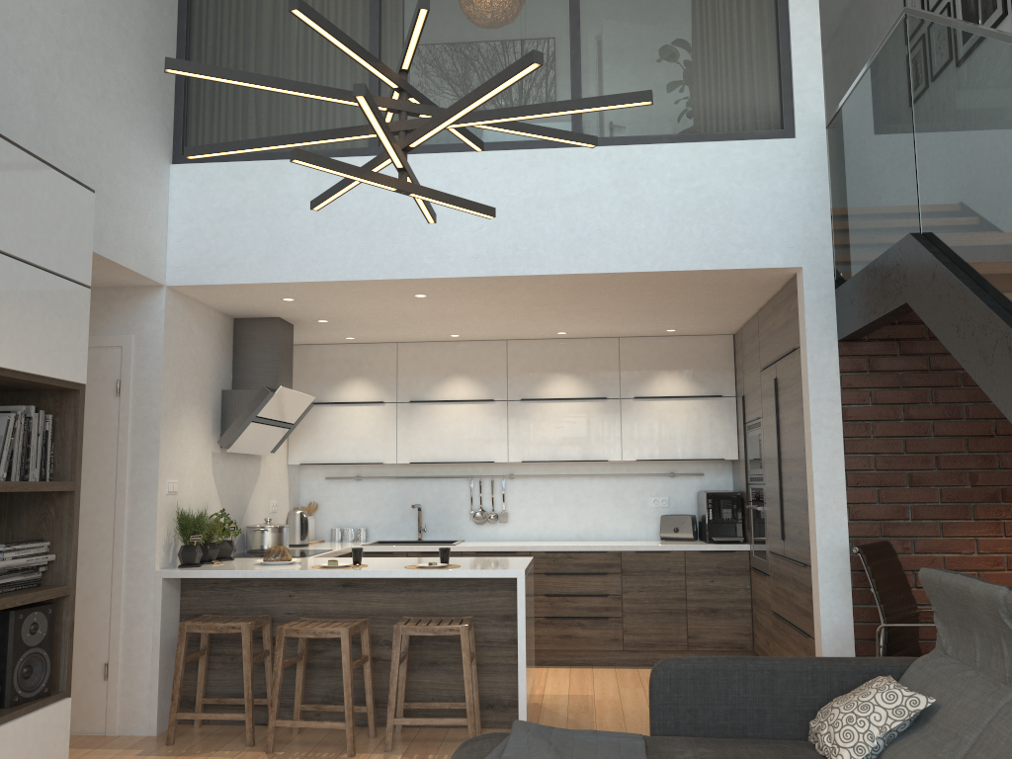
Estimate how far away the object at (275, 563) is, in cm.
500.7
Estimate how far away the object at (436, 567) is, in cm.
472.5
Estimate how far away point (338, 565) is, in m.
4.797
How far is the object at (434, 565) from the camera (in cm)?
468.3
